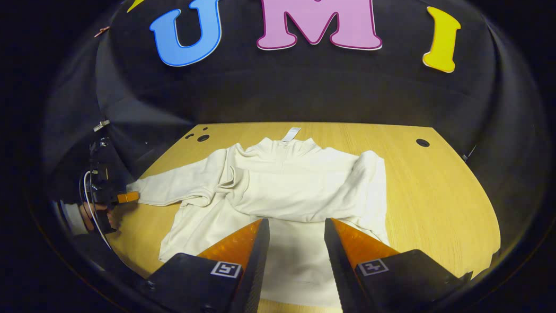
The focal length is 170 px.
point <421, 236> range from camera: 21.2cm
point <236, 141> range from camera: 61.9cm
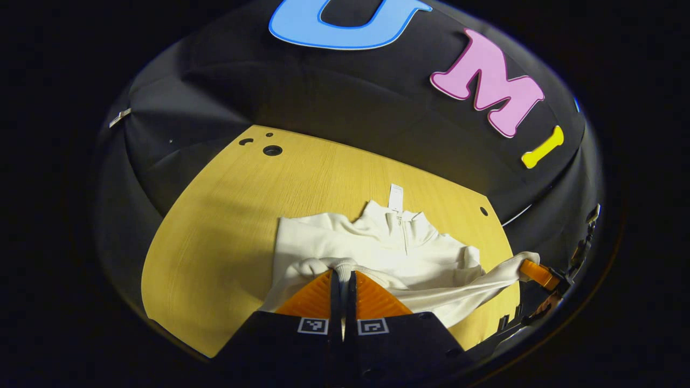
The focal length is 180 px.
point <268, 193> range from camera: 34.9cm
point <481, 232> range from camera: 46.1cm
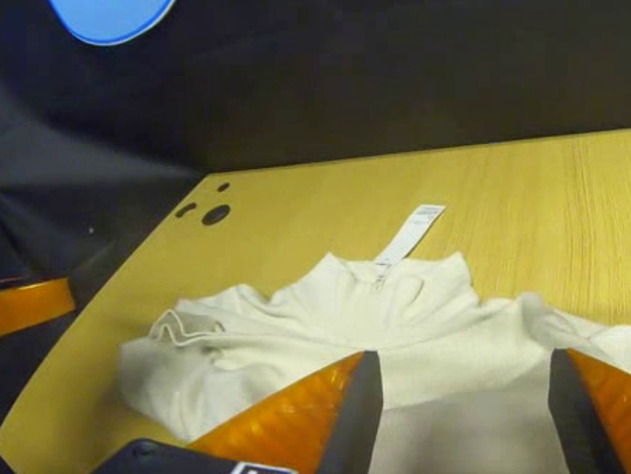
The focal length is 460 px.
point <458, 288> range from camera: 41.5cm
point <399, 378> range from camera: 36.1cm
